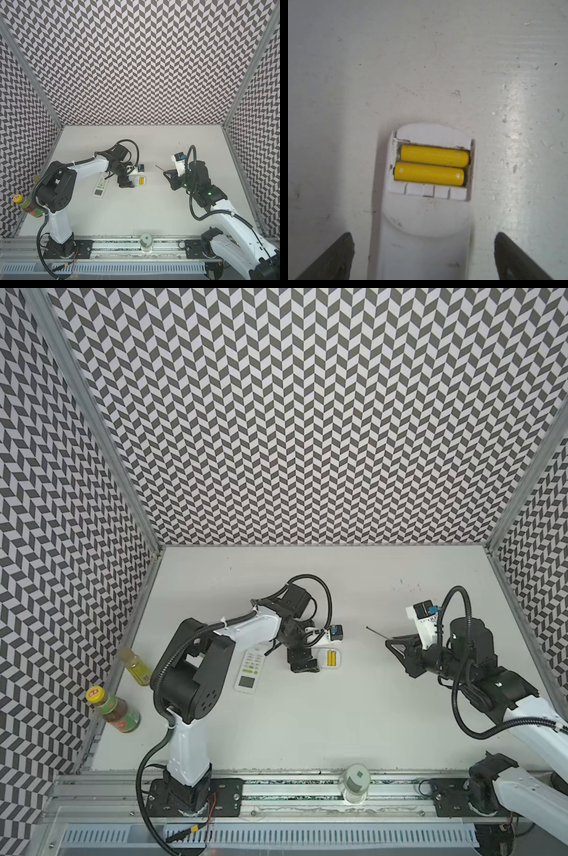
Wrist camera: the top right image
Quick one: depth of the white plastic remote control at column 425, row 241? Roughly is fine. Answer: I'd say 4 in.
